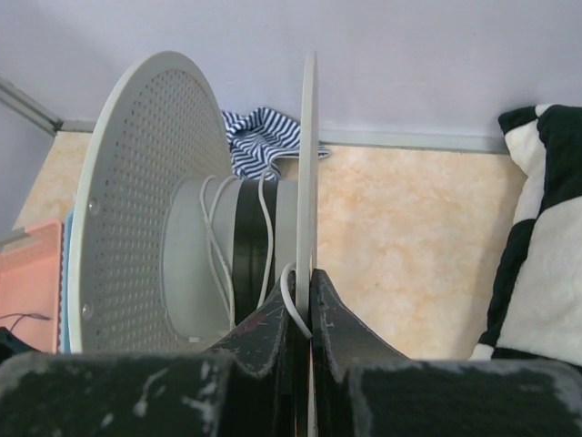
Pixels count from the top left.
Judge whether the spot at (155, 267) lies more than 0.34 meters away from the camera. Return a boolean. false
Say how far the spot at (155, 267) is from the spot at (204, 342). I need it in metres. Round it. Leave out the unit. 0.04
Tell me how far into the scene the spot at (17, 128) sits, measured from the camera. I need it in metres. Round it. Leave out the unit. 0.79
distance from the spot at (556, 355) to the spot at (227, 238)? I need it in metres. Round it. Leave out the unit. 0.28
Could you check which is nearer to the camera, the spot at (204, 342) or the spot at (556, 355)? spot at (204, 342)
So how far away from us is the spot at (227, 238) in this picture? I need it in metres. Round it. Leave out the unit. 0.16
0.1 meters: is the spot at (255, 280) farther than that from the camera? Return a boolean. true
What is the depth value of the spot at (560, 97)? I need it in metres. Round it. Leave out the unit. 0.46
